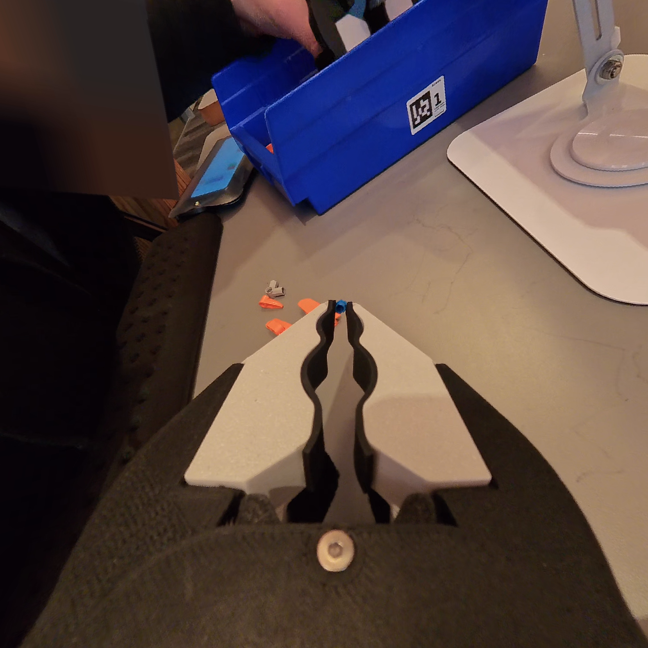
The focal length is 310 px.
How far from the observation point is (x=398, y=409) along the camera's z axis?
3.08 inches

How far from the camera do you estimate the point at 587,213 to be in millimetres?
192

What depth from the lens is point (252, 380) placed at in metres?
0.089

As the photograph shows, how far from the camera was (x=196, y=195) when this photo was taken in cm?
42.2

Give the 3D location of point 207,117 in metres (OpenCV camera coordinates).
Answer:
(-0.216, -0.387, 0.619)

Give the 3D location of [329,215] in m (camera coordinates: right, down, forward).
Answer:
(0.006, -0.106, 0.314)

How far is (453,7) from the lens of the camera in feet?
0.791

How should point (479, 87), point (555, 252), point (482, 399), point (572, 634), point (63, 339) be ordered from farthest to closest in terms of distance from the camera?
point (479, 87) > point (63, 339) > point (555, 252) > point (482, 399) > point (572, 634)

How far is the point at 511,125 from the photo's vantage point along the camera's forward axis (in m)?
0.270

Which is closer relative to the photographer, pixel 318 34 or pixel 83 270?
pixel 318 34

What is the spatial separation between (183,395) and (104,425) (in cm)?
6.0

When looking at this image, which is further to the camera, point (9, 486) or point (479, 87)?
point (479, 87)

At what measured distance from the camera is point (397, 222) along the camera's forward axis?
26.8 cm

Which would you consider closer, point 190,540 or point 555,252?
point 190,540

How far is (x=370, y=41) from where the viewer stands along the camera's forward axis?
0.234 meters

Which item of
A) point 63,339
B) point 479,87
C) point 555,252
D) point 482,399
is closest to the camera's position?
point 482,399

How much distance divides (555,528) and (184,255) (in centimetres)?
36.3

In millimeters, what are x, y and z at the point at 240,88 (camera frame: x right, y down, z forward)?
(-99, -282, 394)

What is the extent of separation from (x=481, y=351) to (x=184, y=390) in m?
0.214

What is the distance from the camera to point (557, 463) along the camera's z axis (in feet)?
0.438

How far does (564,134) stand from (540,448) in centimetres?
23.3

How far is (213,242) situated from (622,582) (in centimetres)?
39.2

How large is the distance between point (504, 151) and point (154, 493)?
1.044ft
